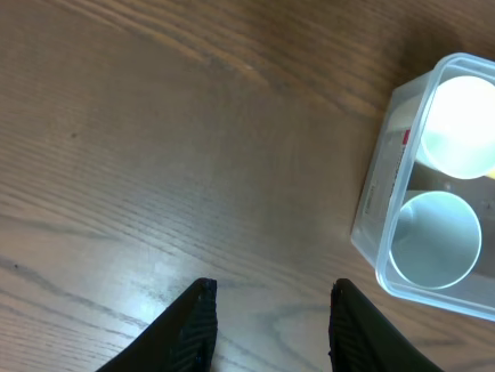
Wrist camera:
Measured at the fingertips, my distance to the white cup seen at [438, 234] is 10.8 inches.
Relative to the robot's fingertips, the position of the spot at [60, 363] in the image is lower.
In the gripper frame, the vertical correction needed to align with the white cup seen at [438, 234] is 4.8 inches down.
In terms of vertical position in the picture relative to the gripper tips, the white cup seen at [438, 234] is further up.
